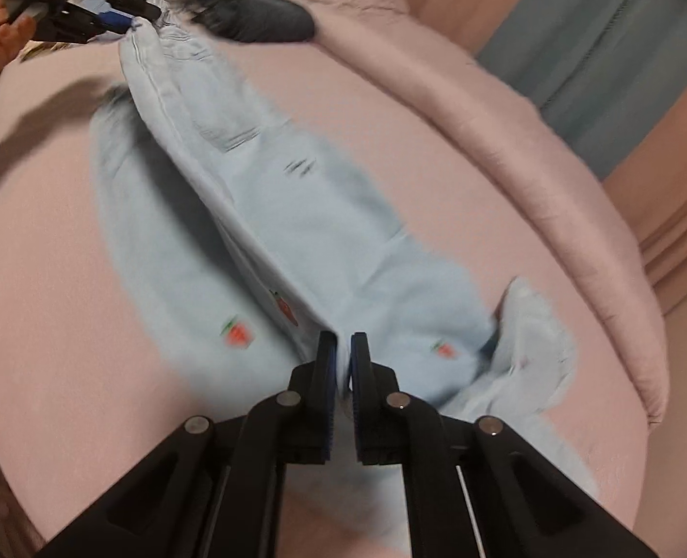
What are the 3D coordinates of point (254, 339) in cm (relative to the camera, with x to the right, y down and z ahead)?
(-4.8, 3.3, 15.4)

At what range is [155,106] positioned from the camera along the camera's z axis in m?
0.131

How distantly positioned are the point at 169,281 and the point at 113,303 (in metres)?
0.037

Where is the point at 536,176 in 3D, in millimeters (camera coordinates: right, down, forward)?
(310, -161, 386)

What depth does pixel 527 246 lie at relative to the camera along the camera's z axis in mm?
365

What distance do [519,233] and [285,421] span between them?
1.366ft

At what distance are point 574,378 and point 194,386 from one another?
37.7 centimetres

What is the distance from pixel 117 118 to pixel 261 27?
363 mm

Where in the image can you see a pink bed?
(55,385)

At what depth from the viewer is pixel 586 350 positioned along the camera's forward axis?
1.002 ft

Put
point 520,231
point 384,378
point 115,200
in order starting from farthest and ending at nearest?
1. point 520,231
2. point 115,200
3. point 384,378

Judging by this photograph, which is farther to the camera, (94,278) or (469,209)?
(469,209)

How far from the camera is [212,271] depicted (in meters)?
0.163

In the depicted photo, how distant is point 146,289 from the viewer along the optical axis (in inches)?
5.60

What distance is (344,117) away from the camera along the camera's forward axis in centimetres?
32.5

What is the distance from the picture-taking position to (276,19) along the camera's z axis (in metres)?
0.378

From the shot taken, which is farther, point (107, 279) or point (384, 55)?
point (384, 55)

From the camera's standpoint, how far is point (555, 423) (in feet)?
0.707
